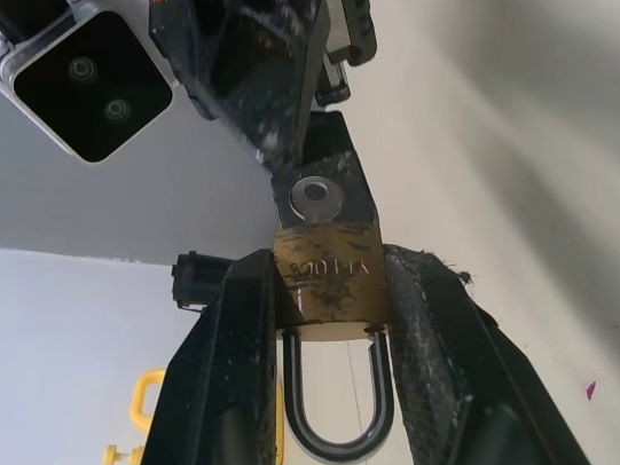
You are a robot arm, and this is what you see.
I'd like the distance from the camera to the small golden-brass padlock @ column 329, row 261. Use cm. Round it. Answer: 9
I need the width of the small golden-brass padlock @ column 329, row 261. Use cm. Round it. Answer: 2
